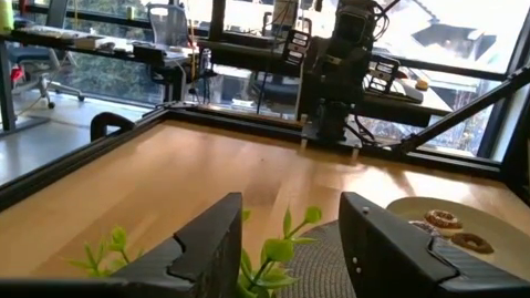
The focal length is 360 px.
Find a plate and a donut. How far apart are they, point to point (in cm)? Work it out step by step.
Plate: pixel (522, 258), depth ≈ 43.5 cm
Donut: pixel (474, 239), depth ≈ 46.1 cm
Offset in the image plane ≈ 4.8 cm
Depth offset = 46.1 - 43.5 = 2.6 cm
Straight-line distance = sqrt(offset in the image plane^2 + depth offset^2) = sqrt(4.8^2 + 2.6^2) = 5.5 cm
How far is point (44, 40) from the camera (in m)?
1.598
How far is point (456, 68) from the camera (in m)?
2.682
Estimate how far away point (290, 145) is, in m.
0.743
